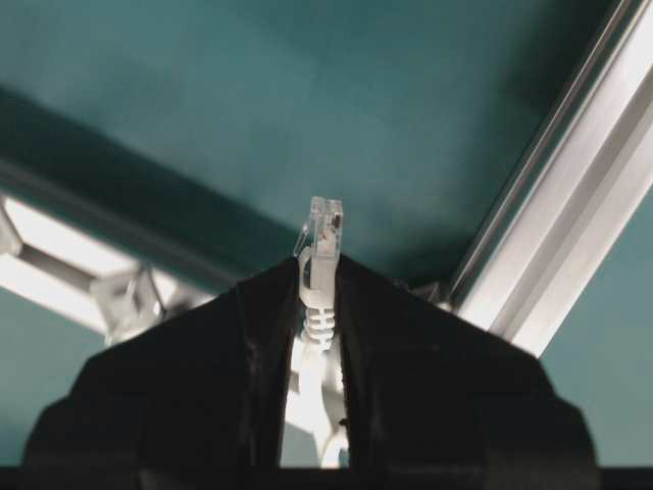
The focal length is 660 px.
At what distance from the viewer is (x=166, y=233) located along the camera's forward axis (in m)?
0.238

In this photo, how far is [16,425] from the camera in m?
0.273

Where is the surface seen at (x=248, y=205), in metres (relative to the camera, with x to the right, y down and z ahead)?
(-0.026, -0.017, 0.234)

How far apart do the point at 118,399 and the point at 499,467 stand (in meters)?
0.042

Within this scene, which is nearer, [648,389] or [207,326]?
[207,326]

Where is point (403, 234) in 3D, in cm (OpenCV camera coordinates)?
(2.8, -0.7, 23.2)

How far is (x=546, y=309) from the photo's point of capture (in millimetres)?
204

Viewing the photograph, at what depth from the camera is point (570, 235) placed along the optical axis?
19.7 centimetres

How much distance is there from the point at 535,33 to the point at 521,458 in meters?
0.174

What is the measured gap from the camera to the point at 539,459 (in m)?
0.069

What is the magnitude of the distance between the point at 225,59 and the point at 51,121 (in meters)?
0.067

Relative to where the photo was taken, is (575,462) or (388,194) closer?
(575,462)

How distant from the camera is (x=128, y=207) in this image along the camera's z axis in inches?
9.41

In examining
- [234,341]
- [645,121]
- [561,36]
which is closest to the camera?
[234,341]

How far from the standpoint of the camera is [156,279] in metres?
0.212

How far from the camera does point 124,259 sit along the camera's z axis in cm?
21.1

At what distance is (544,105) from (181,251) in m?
0.131

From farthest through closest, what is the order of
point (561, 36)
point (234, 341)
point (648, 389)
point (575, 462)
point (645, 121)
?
point (648, 389) → point (561, 36) → point (645, 121) → point (234, 341) → point (575, 462)

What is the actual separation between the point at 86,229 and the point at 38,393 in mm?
94

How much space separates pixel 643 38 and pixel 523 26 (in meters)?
0.040

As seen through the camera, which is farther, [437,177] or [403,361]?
[437,177]

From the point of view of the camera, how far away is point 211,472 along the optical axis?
68mm

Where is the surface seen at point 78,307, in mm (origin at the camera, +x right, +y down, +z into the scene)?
(-81, 18, 221)
